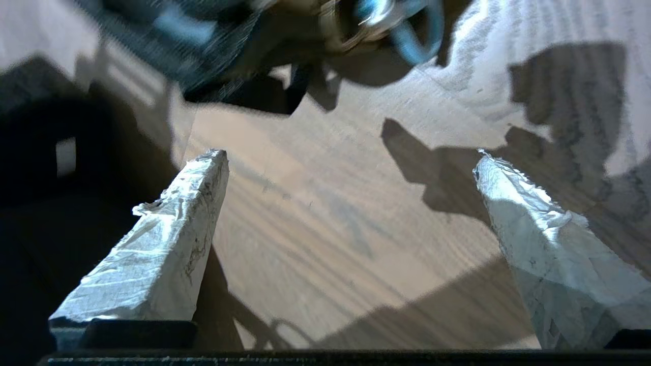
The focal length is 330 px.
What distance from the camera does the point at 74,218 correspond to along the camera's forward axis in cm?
36.4

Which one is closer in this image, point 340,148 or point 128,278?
point 128,278

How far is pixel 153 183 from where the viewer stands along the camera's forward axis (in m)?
0.413

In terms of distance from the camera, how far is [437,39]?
0.769 feet

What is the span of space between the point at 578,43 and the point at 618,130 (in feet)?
0.210

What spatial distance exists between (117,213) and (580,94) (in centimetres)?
47.5

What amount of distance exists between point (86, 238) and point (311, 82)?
29.9 centimetres

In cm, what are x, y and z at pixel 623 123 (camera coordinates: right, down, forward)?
(19.5, -4.0, 21.3)

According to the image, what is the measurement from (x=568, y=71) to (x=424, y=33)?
0.324ft

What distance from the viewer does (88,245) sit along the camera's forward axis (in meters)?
0.353

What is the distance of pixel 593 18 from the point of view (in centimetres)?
20.1

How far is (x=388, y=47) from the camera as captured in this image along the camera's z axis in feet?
0.841

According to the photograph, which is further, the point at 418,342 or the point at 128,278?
the point at 418,342

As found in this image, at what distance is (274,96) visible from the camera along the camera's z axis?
0.737 ft

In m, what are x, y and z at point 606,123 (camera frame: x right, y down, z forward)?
(0.187, -0.041, 0.217)

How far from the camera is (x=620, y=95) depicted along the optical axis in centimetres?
20.8

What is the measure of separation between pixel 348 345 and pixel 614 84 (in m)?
0.367

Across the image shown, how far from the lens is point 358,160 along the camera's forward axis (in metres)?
0.303

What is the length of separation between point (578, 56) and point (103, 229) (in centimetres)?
47.2

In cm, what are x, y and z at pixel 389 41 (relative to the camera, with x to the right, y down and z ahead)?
(4.8, -10.9, 25.0)
